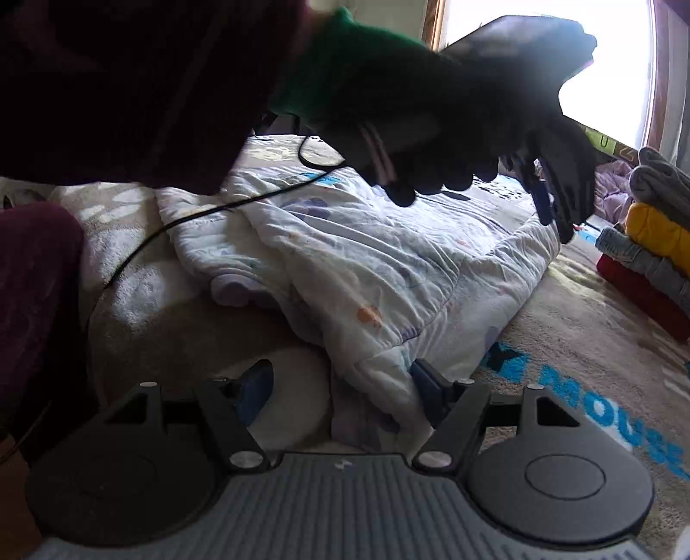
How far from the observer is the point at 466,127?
155mm

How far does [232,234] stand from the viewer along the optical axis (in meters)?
0.238

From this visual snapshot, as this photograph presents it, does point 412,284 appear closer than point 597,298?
Yes

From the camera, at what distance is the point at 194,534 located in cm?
3.6

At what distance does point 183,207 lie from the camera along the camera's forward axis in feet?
0.891

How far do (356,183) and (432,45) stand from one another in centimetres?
192.6

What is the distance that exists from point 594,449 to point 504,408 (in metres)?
0.033

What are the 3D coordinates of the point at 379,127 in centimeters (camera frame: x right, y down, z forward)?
(2.2, -9.4, 16.6)

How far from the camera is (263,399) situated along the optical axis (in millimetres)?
131

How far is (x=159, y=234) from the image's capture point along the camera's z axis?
0.842 feet

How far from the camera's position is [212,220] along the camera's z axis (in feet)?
0.824

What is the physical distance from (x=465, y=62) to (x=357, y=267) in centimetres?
13.4

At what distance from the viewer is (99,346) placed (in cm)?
16.0

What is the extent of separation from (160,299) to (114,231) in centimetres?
14.0

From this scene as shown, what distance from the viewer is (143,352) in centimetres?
15.7

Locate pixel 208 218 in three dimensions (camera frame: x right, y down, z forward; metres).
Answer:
(-0.113, -0.063, 0.255)

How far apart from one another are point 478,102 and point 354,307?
0.430 ft

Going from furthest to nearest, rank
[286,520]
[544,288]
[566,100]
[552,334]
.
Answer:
[566,100], [544,288], [552,334], [286,520]

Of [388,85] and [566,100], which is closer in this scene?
[388,85]

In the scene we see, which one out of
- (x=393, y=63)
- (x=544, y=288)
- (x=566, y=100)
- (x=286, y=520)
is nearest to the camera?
(x=286, y=520)

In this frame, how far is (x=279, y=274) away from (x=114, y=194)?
1.086 ft

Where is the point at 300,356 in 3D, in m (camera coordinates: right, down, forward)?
(-0.022, 0.035, 0.171)
